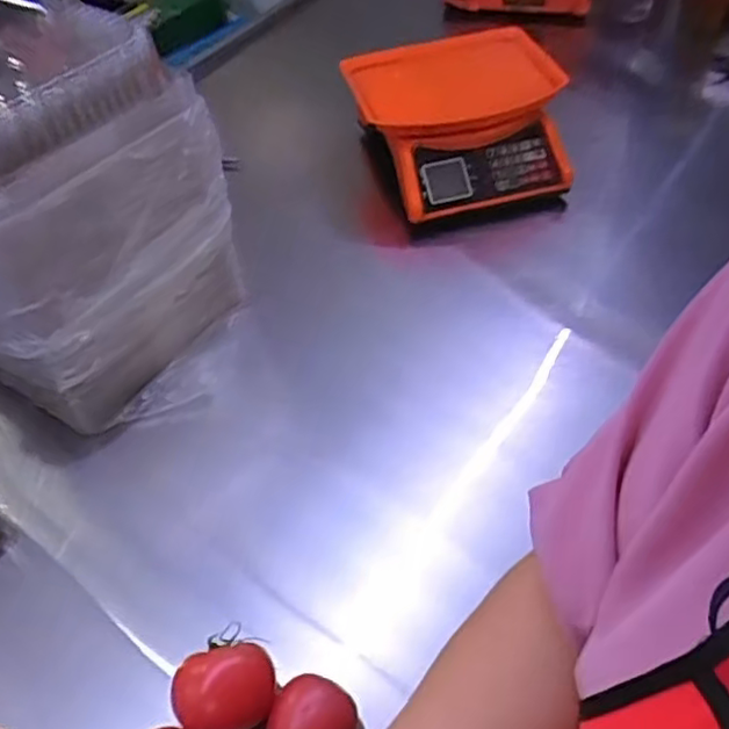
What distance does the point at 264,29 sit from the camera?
1.68 m

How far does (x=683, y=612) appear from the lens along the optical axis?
0.865ft

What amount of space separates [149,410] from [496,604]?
54.0cm

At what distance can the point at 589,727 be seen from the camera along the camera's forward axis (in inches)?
11.88

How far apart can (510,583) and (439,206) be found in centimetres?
68.0

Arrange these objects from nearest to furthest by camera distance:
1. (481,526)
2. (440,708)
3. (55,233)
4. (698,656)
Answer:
1. (698,656)
2. (440,708)
3. (55,233)
4. (481,526)

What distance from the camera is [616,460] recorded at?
1.164 ft

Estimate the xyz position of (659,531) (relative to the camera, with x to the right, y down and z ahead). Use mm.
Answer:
(116, 65, 289)

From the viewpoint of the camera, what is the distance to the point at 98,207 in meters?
0.72

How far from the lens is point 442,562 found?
223.4 cm

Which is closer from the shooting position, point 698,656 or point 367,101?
point 698,656

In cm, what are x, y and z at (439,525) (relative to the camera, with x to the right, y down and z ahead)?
(22.1, 47.5, 218.1)

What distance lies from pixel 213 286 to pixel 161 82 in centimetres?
24.4

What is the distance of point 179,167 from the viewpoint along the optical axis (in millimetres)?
784

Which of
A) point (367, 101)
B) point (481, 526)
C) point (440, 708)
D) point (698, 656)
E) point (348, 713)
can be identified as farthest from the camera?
point (481, 526)

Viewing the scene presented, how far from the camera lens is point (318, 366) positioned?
189.8cm

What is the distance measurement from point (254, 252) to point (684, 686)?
1.34 metres

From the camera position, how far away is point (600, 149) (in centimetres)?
121.7

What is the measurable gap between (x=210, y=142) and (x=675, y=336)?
2.052 ft

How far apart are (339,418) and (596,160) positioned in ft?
3.47

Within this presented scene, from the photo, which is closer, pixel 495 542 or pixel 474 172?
pixel 474 172

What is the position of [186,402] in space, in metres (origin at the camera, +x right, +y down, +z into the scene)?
(-0.206, 0.044, 0.853)

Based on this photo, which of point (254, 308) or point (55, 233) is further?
point (254, 308)
